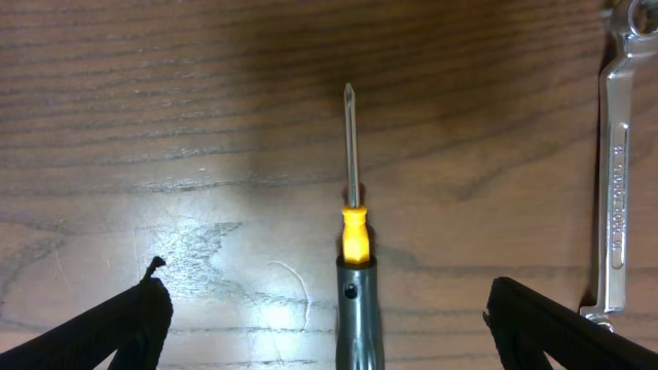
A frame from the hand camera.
The distance separating the shiny steel wrench @ x=633, y=16 from the fingertips is 16.1 centimeters.
